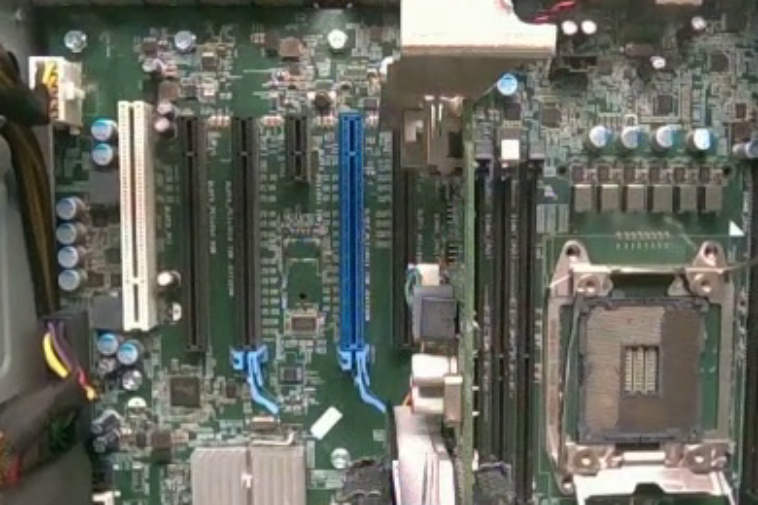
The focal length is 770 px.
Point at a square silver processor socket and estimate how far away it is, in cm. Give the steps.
Location: (638, 364)
Edge pixels: (636, 478), (640, 267)
Apparent size = √((640 - 636)² + (478 - 267)²) = 211 px
Real size ≈ 8.4 cm
Distance from the camera = focal length · real size / apparent size = 770 · 8.4 / 211 = 30.7 cm
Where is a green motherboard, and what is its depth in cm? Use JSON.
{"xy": [290, 280], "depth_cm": 30.1}
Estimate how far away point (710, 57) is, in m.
0.300
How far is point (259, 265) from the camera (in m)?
0.298
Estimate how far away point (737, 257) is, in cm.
30.7
